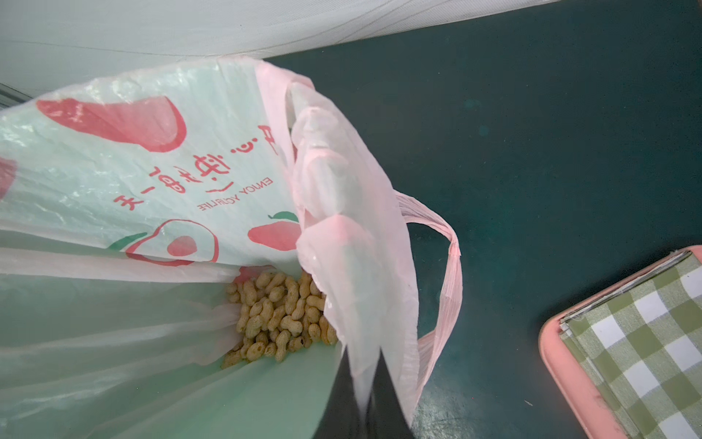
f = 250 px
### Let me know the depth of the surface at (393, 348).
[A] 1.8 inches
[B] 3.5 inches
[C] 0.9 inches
[B] 3.5 inches

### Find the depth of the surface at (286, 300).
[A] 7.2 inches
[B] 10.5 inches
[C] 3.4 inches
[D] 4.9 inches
[B] 10.5 inches

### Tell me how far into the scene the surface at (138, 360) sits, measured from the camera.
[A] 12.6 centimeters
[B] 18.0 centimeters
[B] 18.0 centimeters

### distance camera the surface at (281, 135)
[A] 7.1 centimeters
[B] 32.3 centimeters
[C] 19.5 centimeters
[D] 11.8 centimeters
[D] 11.8 centimeters

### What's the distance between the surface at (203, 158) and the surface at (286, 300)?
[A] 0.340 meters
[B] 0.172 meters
[B] 0.172 meters

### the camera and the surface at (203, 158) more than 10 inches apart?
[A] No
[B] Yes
[A] No

